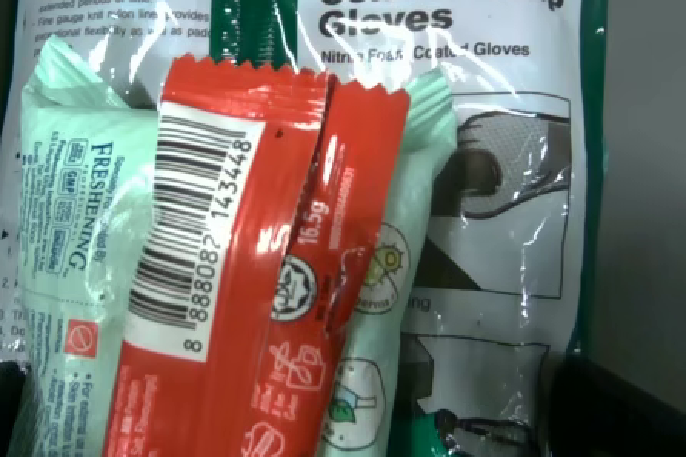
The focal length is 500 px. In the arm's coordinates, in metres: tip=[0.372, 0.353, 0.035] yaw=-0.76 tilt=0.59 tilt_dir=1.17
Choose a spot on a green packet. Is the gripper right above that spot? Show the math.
Green packet: at (88, 136)
Where the gripper would land: (288, 389)
Gap right in the picture ≈ -0.026 m
Gap up in the picture ≈ 0.043 m
Picture right, in the arm's axes = (cos(yaw), sin(yaw)) = (cos(-0.76), sin(-0.76)) = (0.725, -0.689)
Picture up, in the arm's axes = (-sin(yaw), cos(yaw)) = (0.689, 0.725)
Move = gap right × picture right + gap up × picture up = -0.026 × (0.725, -0.689) + 0.043 × (0.689, 0.725) = (0.011, 0.049) m
Target = tip + move = (0.372, 0.353) + (0.011, 0.049) = (0.383, 0.402) m
Distance to move = √(0.011² + 0.049²) = 0.050 m
Lined up (within 0.02 m)? 0.050 ≥ 0.02, so no
